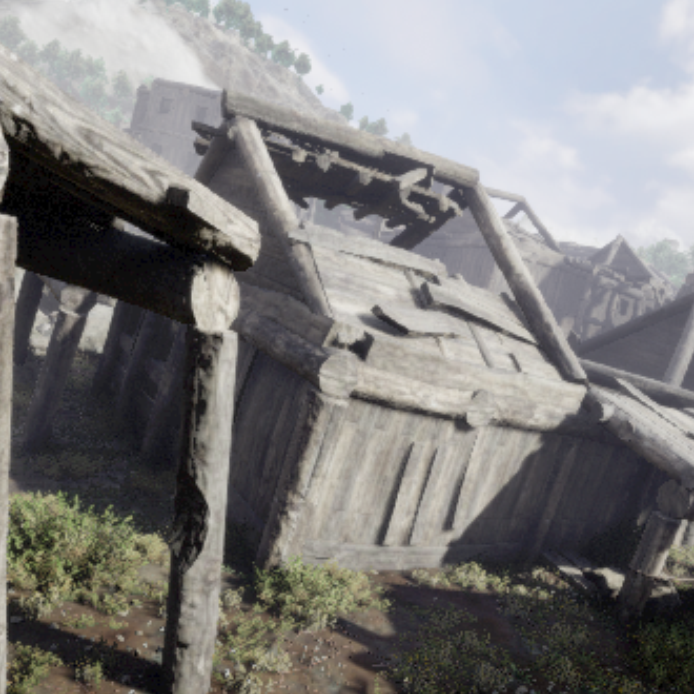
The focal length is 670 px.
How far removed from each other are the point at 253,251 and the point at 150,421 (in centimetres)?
770

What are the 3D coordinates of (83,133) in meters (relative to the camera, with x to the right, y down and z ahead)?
(-1.51, -1.18, 4.32)

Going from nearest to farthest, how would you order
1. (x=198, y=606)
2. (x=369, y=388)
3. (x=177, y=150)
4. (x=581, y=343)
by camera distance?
(x=198, y=606), (x=369, y=388), (x=581, y=343), (x=177, y=150)

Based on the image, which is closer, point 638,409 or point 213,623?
point 213,623

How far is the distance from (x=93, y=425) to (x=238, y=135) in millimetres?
6099

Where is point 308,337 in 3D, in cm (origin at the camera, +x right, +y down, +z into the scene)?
(-49, -7, 919)

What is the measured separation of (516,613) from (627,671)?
1.66m

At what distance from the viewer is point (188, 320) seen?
5.66 meters

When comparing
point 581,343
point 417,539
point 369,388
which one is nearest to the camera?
point 369,388

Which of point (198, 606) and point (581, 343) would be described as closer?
point (198, 606)

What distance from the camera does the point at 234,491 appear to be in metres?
9.81

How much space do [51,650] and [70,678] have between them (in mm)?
480

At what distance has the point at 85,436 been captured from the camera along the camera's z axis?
12.9m

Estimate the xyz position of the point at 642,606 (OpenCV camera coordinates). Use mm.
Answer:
(4522, 3938, 9452)

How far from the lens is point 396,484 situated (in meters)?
9.56

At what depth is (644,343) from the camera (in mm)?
20601

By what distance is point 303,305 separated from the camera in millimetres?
9567

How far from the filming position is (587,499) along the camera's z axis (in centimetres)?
1177

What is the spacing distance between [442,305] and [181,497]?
584 centimetres

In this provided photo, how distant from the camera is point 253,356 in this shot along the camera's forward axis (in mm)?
10248

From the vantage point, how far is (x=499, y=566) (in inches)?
421

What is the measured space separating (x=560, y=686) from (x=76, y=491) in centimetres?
737
